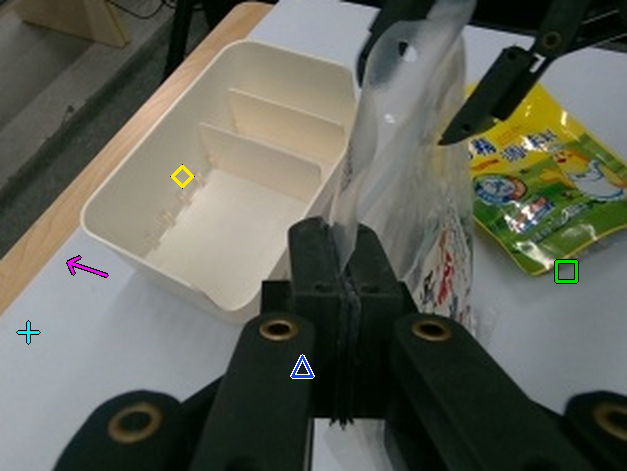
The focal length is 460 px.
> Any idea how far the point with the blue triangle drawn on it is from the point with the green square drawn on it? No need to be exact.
About 37 cm.
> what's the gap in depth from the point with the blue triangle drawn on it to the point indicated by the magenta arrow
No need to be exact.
Something like 35 cm.
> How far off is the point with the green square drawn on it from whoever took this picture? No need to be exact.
I'd say 37 cm.
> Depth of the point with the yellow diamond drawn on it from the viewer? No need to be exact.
That's 42 cm.
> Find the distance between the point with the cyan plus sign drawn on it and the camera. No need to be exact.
Somewhere near 39 cm.
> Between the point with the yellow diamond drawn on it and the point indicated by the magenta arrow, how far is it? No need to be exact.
Estimated: 14 cm.
